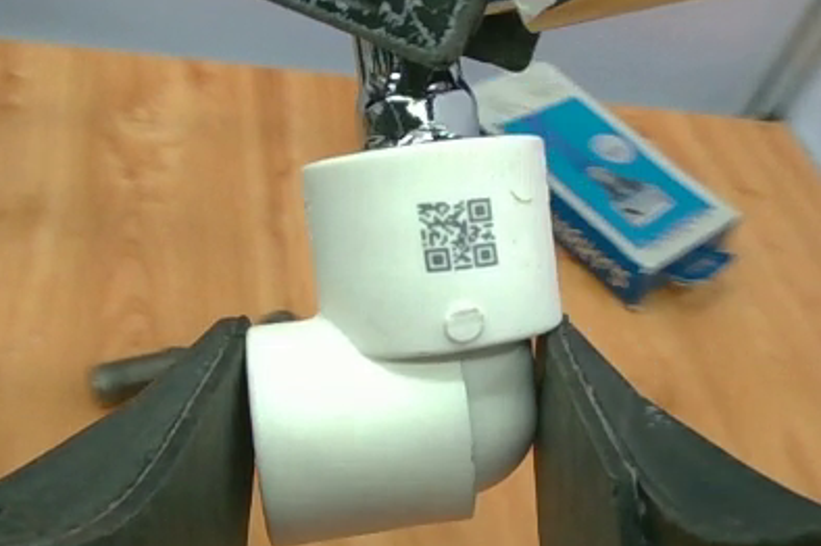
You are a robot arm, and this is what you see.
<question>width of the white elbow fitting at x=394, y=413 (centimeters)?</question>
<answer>4.5 cm</answer>
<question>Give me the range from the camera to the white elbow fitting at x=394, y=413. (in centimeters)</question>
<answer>12.5 cm</answer>
